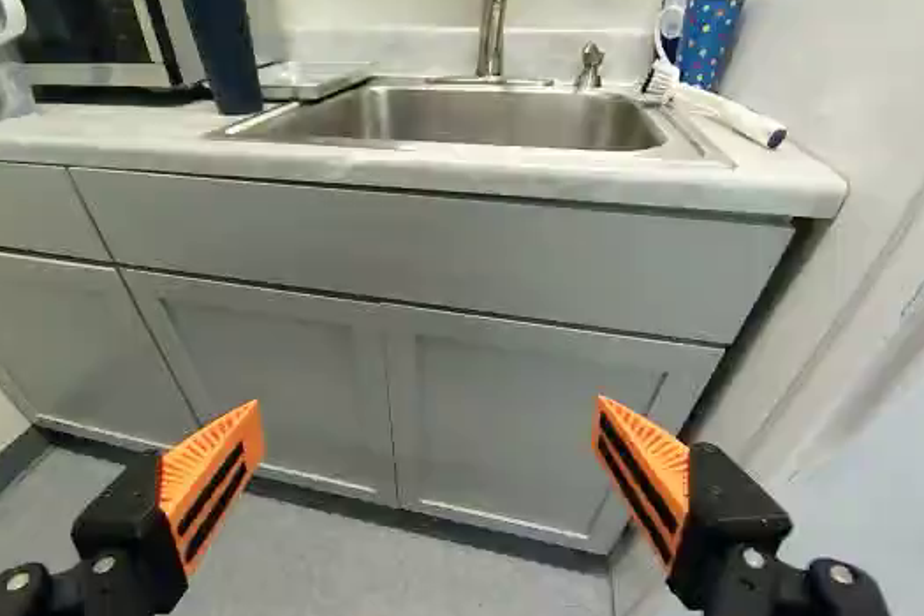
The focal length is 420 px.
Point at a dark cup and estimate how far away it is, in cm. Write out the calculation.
Location: (224, 46)
Endpoints: (197, 52), (252, 41)
Span in pixels = sqrt((252 - 197)^2 + (52 - 41)^2) = 56 px
Physical span ≈ 8.1 cm
Depth = focal length * physical span / span in pixels = 420 * 8.1 / 56 = 60.8 cm
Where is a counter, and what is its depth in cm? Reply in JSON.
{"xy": [92, 138], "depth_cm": 56.8}
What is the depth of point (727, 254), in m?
0.450
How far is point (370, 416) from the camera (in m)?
0.767
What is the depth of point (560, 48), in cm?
86.8
